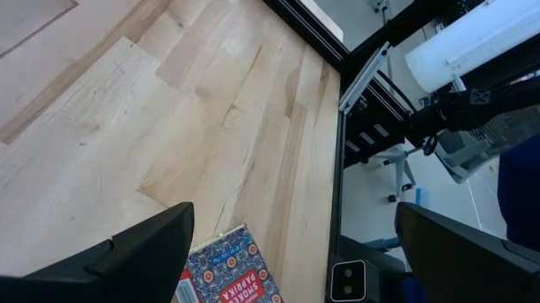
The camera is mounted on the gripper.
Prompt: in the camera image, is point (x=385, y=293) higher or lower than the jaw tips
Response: lower

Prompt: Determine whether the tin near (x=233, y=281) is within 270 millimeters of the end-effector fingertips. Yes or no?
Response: yes

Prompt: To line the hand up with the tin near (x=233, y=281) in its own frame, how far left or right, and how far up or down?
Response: left 39 millimeters, down 101 millimeters

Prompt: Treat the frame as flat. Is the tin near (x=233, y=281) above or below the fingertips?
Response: below

